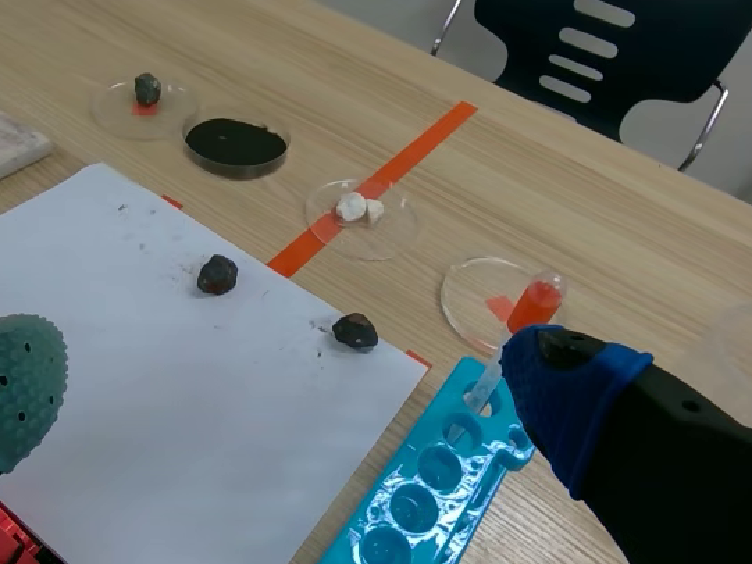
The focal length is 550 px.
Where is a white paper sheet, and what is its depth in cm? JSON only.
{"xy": [218, 418], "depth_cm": 29.7}
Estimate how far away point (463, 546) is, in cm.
25.1
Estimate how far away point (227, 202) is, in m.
0.401
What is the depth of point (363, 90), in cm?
52.5
